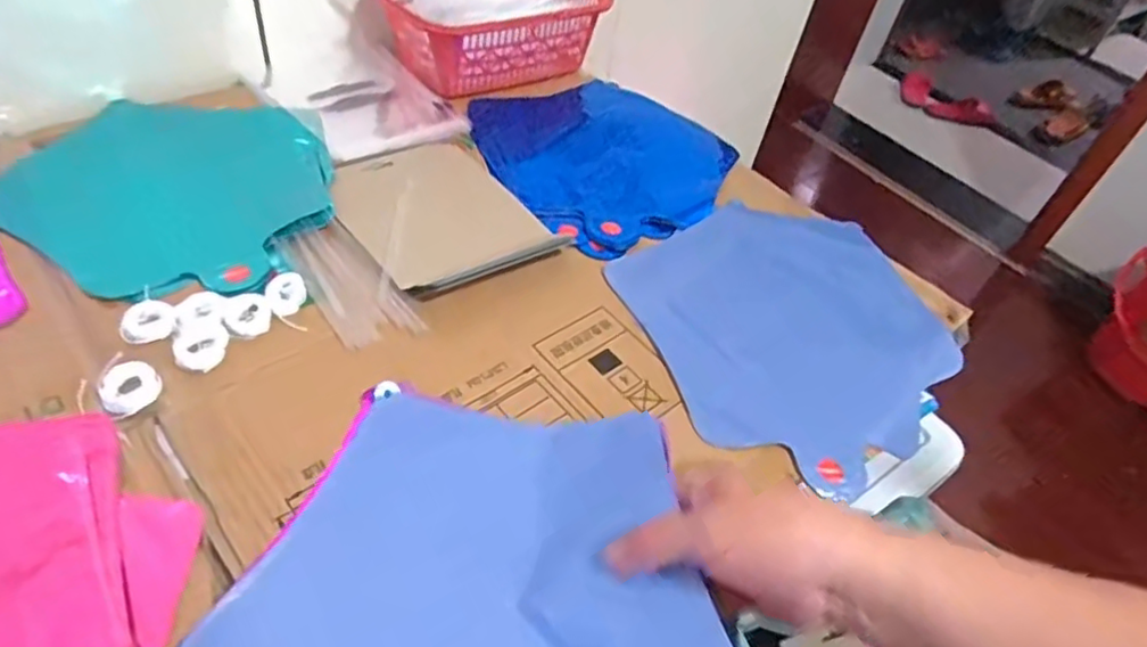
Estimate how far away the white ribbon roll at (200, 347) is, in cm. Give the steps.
Edge pixels: (171, 344), (228, 344)
Real span ≈ 3.3 cm
Span in the image = 228 − 171 = 57 px
Focal length ≈ 700 px
Distance = focal length × real span / span in the image = 700 × 3.3 / 57 = 40.5 cm
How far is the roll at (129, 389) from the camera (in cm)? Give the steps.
Edge pixels: (96, 389), (162, 389)
Real span ≈ 3.6 cm
Span in the image = 162 − 96 = 66 px
Distance = focal length × real span / span in the image = 700 × 3.6 / 66 = 38.2 cm
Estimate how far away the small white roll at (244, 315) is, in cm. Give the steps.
Edge pixels: (222, 315), (272, 315)
Real span ≈ 3.1 cm
Span in the image = 272 − 222 = 50 px
Distance = focal length × real span / span in the image = 700 × 3.1 / 50 = 43.4 cm
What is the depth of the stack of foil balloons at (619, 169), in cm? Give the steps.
Edge pixels: (472, 99), (701, 219)
Real span ≈ 23.4 cm
Span in the image = √((701 − 472)² + (219 − 99)²) = 259 px
Distance = focal length × real span / span in the image = 700 × 23.4 / 259 = 63.2 cm
